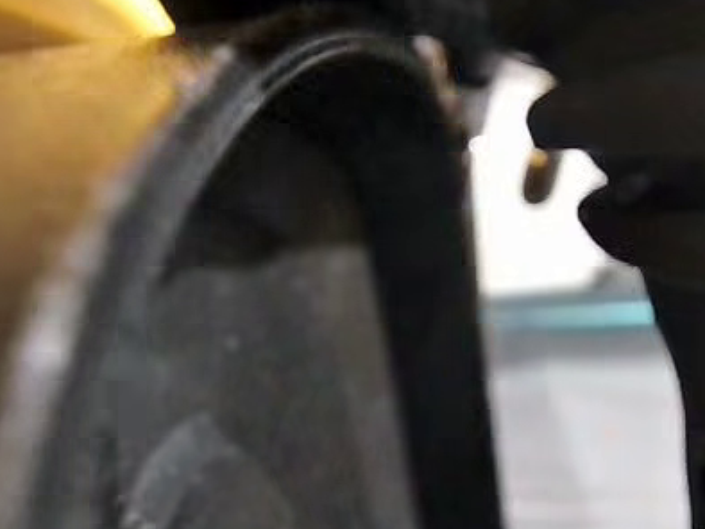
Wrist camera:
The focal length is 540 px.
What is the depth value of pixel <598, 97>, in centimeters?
Depth: 6.1cm.

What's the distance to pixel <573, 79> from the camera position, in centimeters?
Approximately 6.6cm.

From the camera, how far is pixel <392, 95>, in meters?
0.106m from the camera.

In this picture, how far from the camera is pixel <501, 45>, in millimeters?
Looks like 81mm.

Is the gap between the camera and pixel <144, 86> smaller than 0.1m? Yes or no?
yes

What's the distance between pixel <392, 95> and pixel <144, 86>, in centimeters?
Close to 5.7cm.

